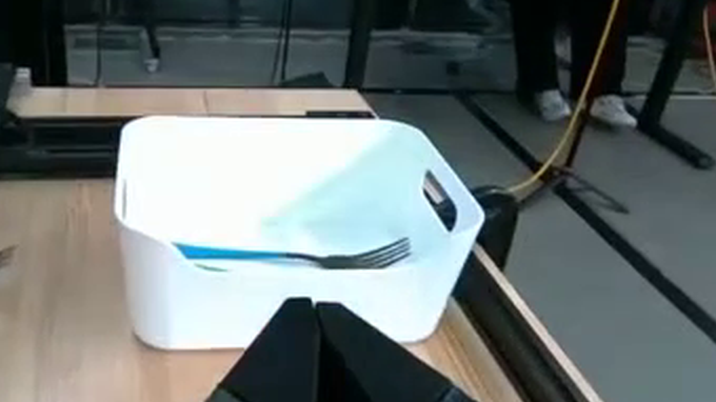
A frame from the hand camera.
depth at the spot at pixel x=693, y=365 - 184.4 cm
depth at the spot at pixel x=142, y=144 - 41.4 cm
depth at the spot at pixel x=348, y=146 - 47.0 cm
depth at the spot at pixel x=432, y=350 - 39.9 cm
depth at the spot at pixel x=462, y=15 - 364.1 cm
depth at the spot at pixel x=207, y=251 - 44.1 cm
